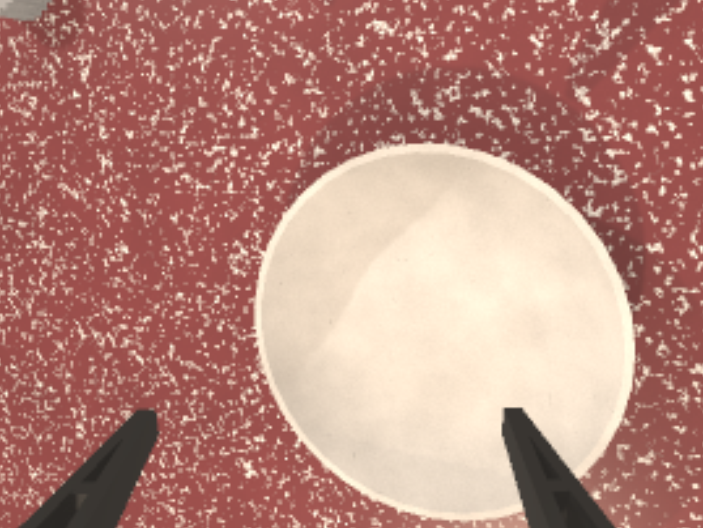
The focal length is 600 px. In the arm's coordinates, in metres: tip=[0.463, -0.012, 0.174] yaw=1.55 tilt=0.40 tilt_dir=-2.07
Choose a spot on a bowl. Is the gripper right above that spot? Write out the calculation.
Bowl: at (440, 328)
Going straight down, the gripper lands at: (428, 314)
Error right in the picture: about 0.005 m
Error up in the picture: about -0.005 m
Picture right, in the arm's axes = (cos(yaw), sin(yaw)) = (cos(1.55), sin(1.55)) = (0.021, 1.000)
Picture up, in the arm's axes = (-sin(yaw), cos(yaw)) = (-1.000, 0.021)
Move = error right * picture right + error up * picture up = 0.005 * (0.021, 1.000) + (-0.005) * (-1.000, 0.021) = (0.005, 0.005) m
Target = tip + move = (0.463, -0.012) + (0.005, 0.005) = (0.468, -0.007) m
Distance to move = sqrt(0.005^2 + 0.005^2) = 0.007 m
Lined up (within 0.02 m)? 0.007 < 0.02, so yes
